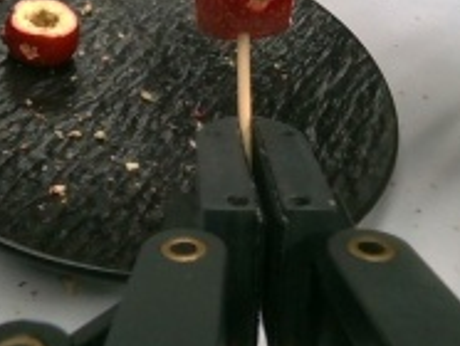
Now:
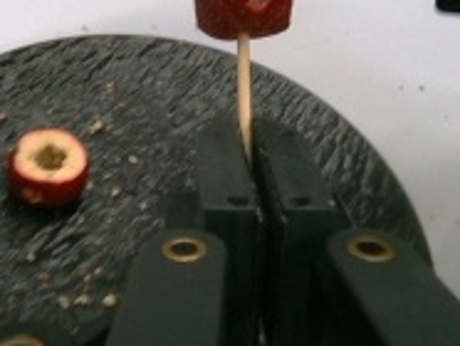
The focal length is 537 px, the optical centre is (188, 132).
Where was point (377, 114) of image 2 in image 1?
[352, 14]
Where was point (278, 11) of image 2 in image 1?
on the gripper
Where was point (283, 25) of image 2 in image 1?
on the gripper
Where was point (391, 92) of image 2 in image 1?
out of view
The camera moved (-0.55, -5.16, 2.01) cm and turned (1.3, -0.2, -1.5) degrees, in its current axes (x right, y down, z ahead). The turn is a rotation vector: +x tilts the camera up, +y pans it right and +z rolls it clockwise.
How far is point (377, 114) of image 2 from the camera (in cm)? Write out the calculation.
Match in image 1: (352, 14)
Lens distortion: small
Corrected for the turn = (352, 14) rotated by (-1.3, 0.2, 1.5) degrees = (356, 31)
Parallax in y = 31 − 114 = -83 px
Pixels from centre = 31 − 132 = -101 px
Depth = (focal length × move down − pixels from centre × move ahead) ÷ parallax = (537 × (-5.16) − (-101) × 2.01) ÷ (-83) = (-2770.92 − (-203.01)) ÷ (-83) = -2567.91 ÷ (-83) = 30.9 cm
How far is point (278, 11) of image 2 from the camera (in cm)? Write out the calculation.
Match in image 1: it moves with the camera, so can't triangulate
Depth by eye ≈ 9.7 cm
